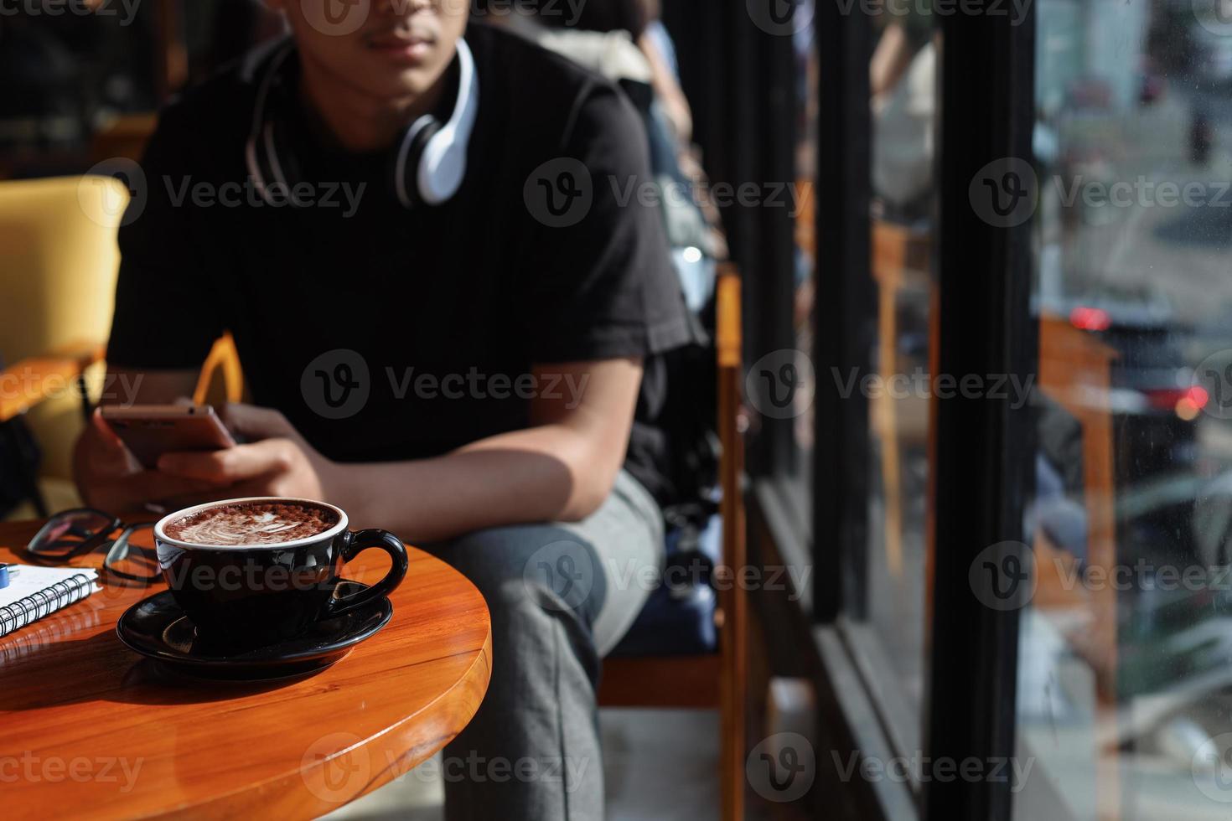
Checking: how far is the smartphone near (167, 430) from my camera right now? 1.23 m
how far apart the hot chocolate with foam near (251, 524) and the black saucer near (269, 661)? 0.09 m
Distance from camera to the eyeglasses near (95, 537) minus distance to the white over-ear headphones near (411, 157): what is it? -0.30 m
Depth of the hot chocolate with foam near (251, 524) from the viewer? 1.02 m
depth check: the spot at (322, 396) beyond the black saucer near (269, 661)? yes
